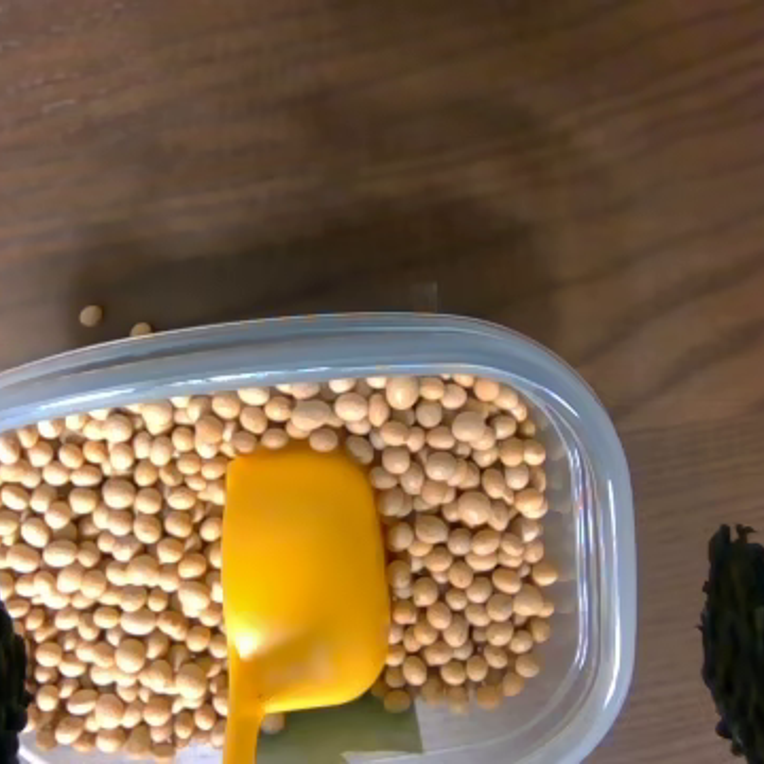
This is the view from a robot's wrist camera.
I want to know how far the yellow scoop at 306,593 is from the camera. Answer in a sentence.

Seen from the camera, the yellow scoop at 306,593 lies at a depth of 0.151 m.

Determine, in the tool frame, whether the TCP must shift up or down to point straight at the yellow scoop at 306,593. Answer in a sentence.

In the gripper's own frame, pointing straight at the yellow scoop at 306,593 requires the gripper to move down.

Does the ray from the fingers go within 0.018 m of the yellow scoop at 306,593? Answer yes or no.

no

